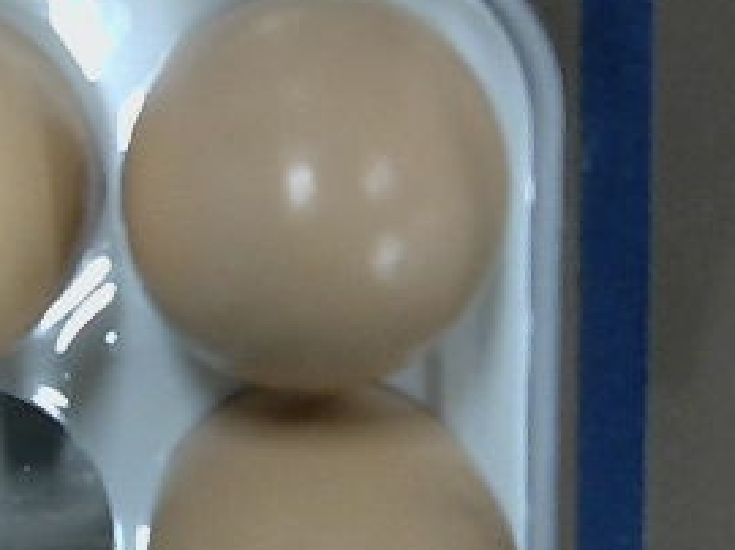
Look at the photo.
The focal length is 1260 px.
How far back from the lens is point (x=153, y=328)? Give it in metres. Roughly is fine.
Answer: That's 0.15 metres.
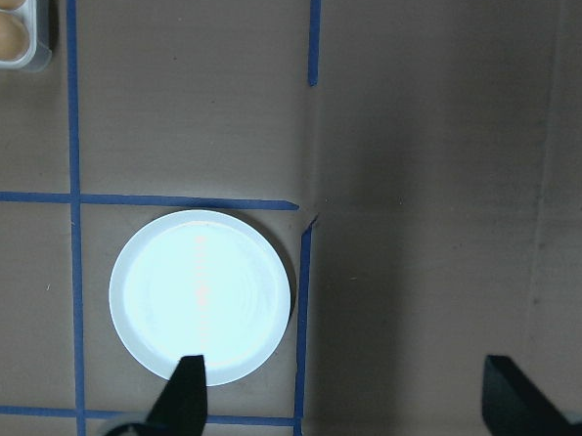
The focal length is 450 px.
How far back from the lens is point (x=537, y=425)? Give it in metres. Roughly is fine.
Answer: That's 0.10 metres.
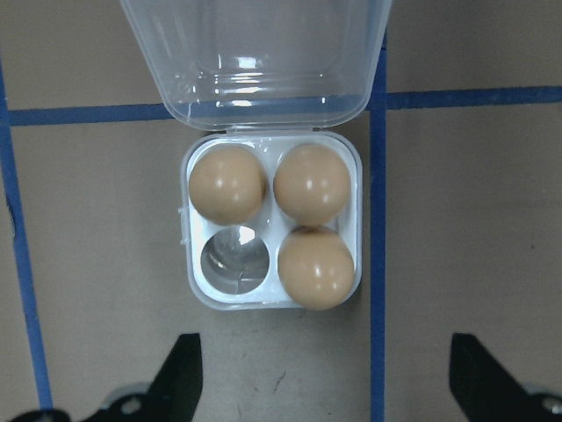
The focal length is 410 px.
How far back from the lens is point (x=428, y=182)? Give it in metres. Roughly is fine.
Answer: That's 0.26 metres.
